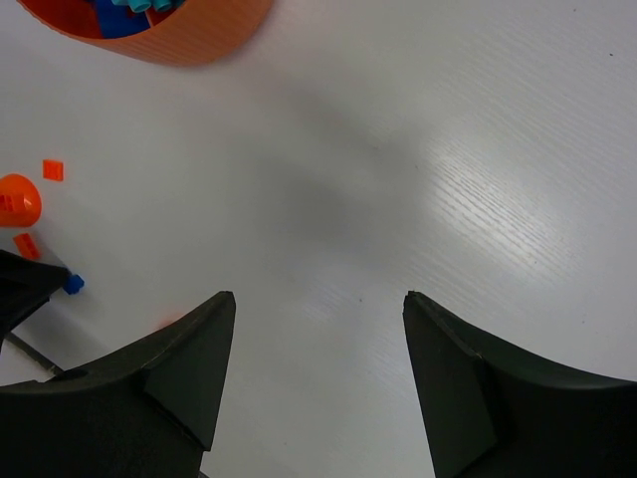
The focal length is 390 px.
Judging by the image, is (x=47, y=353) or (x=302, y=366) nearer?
(x=302, y=366)

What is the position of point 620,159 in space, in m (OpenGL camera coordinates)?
(0.191, 0.054, -0.251)

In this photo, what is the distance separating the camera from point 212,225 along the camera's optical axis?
31.4 centimetres

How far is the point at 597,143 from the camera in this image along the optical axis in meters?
0.25

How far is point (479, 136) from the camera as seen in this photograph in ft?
0.86

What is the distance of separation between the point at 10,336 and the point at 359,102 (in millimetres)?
395

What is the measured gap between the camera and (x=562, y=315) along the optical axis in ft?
0.92

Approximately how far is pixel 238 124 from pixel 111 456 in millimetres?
262

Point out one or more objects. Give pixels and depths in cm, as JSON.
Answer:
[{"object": "dish wall", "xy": [189, 35], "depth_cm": 21.2}]

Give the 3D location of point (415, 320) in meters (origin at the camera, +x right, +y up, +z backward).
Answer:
(0.031, -0.026, -0.133)

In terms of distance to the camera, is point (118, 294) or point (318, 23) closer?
point (318, 23)

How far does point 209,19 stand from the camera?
208mm

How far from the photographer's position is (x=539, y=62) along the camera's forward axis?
0.25 m

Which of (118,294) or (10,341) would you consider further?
(10,341)

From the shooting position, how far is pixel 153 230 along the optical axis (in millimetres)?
325

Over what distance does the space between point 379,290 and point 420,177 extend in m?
0.09

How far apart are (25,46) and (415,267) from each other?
0.35 meters

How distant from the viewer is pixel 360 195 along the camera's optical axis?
11.30 inches
